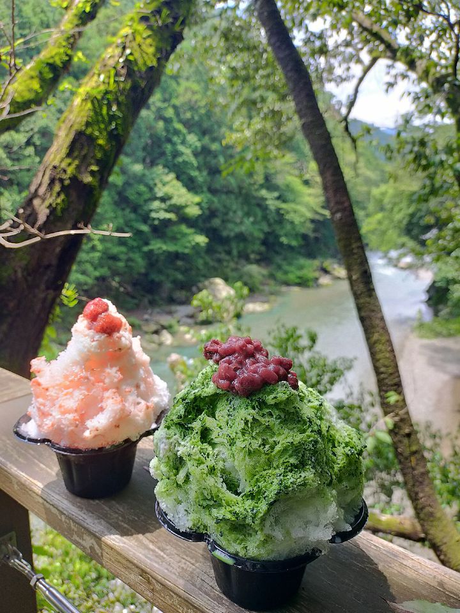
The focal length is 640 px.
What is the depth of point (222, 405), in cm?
44.2
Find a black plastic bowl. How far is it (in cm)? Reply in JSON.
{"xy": [259, 573], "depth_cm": 41.0}
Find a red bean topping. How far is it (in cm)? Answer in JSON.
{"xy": [247, 366], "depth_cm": 44.4}
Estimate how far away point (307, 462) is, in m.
0.40
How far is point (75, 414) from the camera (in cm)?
52.0
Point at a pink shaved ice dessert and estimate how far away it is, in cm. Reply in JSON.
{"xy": [96, 385], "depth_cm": 53.0}
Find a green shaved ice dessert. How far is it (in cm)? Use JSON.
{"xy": [257, 467], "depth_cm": 41.1}
